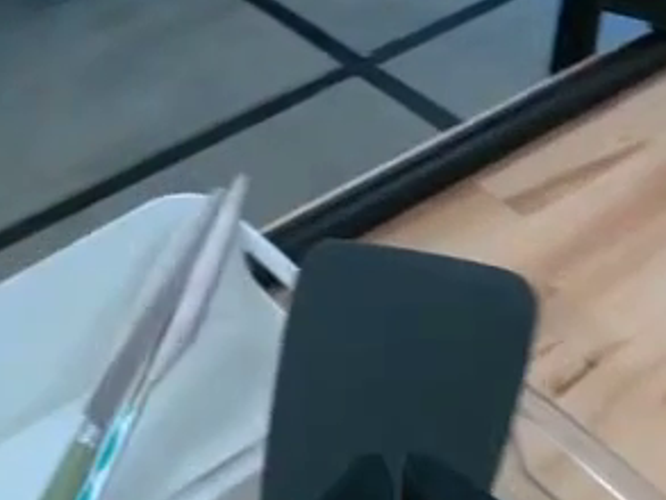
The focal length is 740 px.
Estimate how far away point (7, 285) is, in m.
0.308
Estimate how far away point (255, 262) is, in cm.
32.5
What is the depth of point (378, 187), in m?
0.430
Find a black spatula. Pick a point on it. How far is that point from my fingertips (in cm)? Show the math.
Where the fingertips would meet: pixel (400, 488), depth ≈ 11.0 cm
Black spatula: pixel (410, 321), depth ≈ 22.4 cm
Forward = object depth - fingertip depth = 22.4 - 11.0 = 11.4 cm
Right of the fingertips ≈ 1.3 cm
Down from the fingertips ≈ -3.1 cm
Straight-line distance = √(forward² + right² + down²) = √(11.4² + 1.3² + (-3.1)²) = 11.9 cm
